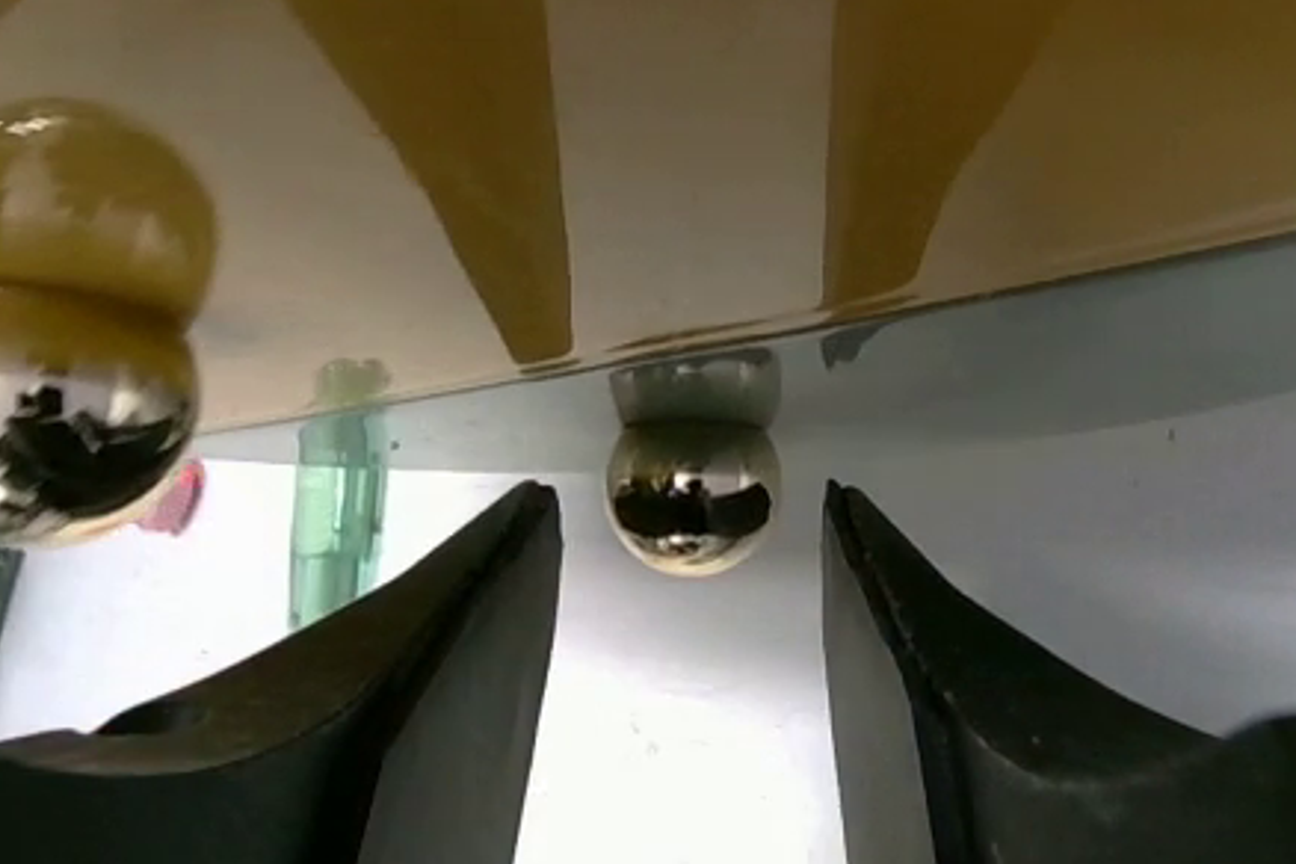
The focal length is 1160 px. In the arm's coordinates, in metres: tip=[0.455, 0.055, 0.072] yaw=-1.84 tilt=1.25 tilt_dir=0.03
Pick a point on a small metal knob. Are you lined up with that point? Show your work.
Small metal knob: pixel (693, 492)
Spot straight below the gripper: (688, 515)
Offset right in the picture ≈ 0.005 m
Offset up in the picture ≈ 0.002 m
Picture right, in the arm's axes = (cos(yaw), sin(yaw)) = (cos(-1.84), sin(-1.84)) = (-0.266, -0.964)
Picture up, in the arm's axes = (-sin(yaw), cos(yaw)) = (0.964, -0.266)
Move = offset right * picture right + offset up * picture up = 0.005 * (-0.266, -0.964) + 0.002 * (0.964, -0.266) = (0.001, -0.005) m
Target = tip + move = (0.455, 0.055) + (0.001, -0.005) = (0.456, 0.050) m
Length of the move = sqrt(0.001^2 + (-0.005)^2) = 0.005 m
Lined up (within 0.02 m)? 0.005 < 0.02, so yes
